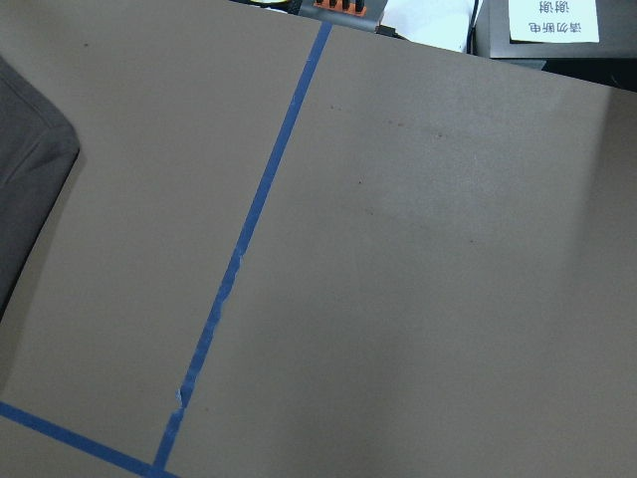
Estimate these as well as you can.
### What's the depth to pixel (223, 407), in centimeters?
35.4 centimeters

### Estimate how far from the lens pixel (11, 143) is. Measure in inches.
16.6 inches

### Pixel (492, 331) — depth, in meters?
0.348 meters

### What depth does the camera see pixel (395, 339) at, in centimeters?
35.3 centimeters

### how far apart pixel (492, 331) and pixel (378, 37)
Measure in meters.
0.268 meters

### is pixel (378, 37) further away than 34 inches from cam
no

